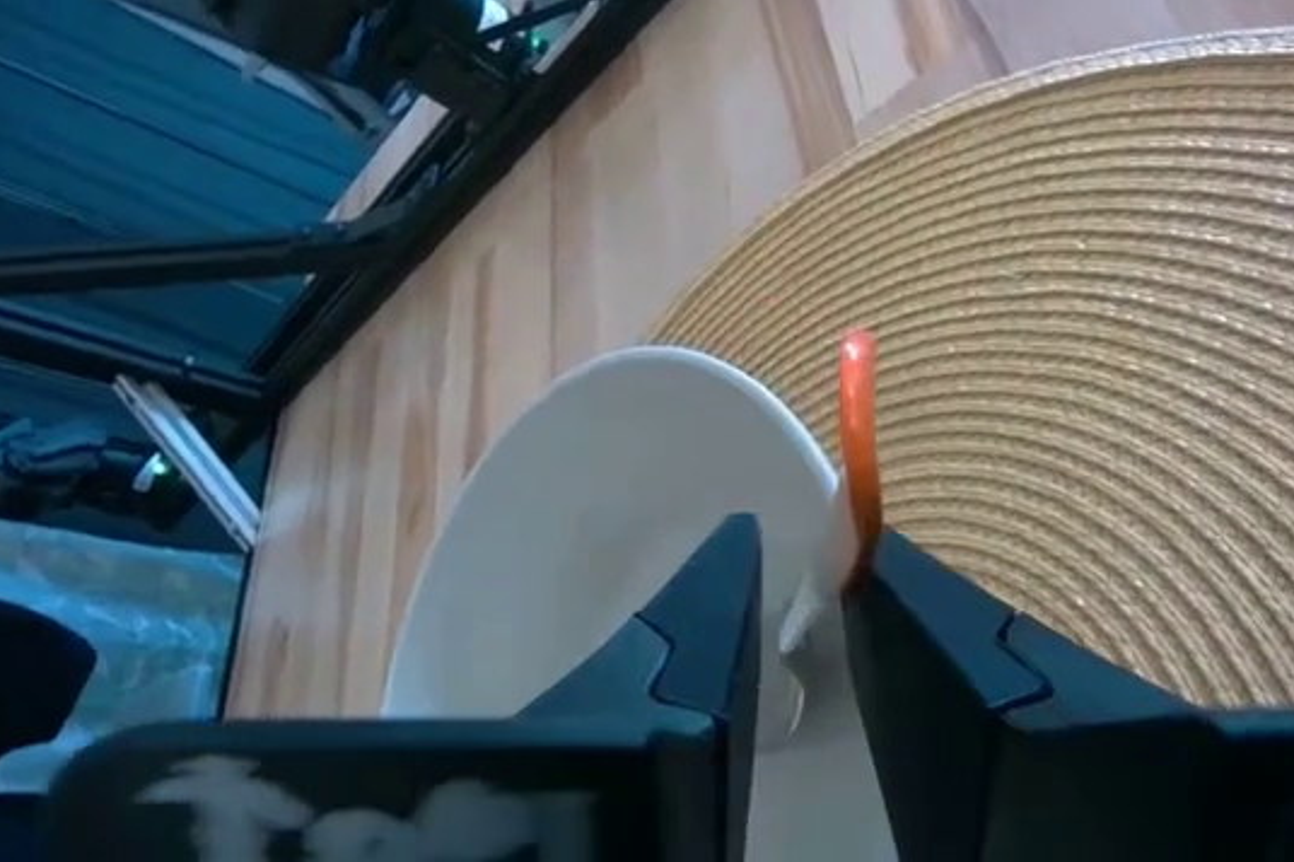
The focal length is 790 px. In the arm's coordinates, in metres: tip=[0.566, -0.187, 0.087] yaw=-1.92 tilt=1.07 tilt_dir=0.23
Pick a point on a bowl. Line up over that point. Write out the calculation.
Bowl: at (604, 537)
Where the gripper would land: (1075, 639)
Offset right in the picture ≈ -0.123 m
Offset up in the picture ≈ 0.043 m
Picture right, in the arm's axes = (cos(yaw), sin(yaw)) = (cos(-1.92), sin(-1.92)) = (-0.342, -0.940)
Picture up, in the arm's axes = (-sin(yaw), cos(yaw)) = (0.940, -0.342)
Move = offset right * picture right + offset up * picture up = -0.123 * (-0.342, -0.940) + 0.043 * (0.940, -0.342) = (0.082, 0.101) m
Goal = tip + move = (0.566, -0.187) + (0.082, 0.101) = (0.648, -0.086) m
Length of the move = sqrt(0.082^2 + 0.101^2) = 0.130 m
Lined up already (within 0.02 m)? 0.130 >= 0.02, so no
